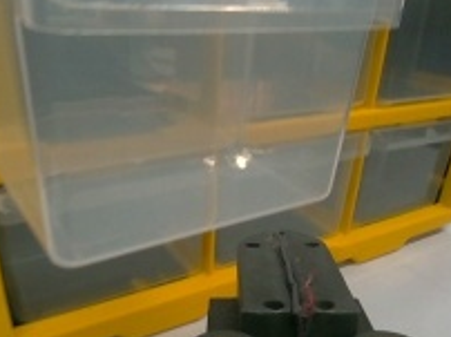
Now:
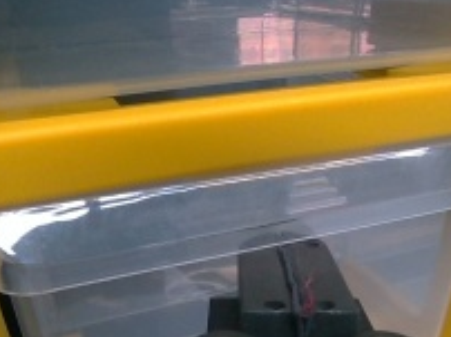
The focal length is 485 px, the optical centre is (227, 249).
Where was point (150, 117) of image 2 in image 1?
out of view
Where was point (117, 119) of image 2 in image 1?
out of view
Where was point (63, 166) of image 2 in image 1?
out of view
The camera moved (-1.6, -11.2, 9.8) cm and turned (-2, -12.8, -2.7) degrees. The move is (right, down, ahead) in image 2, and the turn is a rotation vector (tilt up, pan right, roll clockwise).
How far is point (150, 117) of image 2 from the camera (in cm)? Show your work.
Match in image 1: out of view, so can't triangulate
Estimated depth ≈ 7.8 cm
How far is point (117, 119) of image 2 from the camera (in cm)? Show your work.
Match in image 1: out of view, so can't triangulate
Estimated depth ≈ 7.6 cm
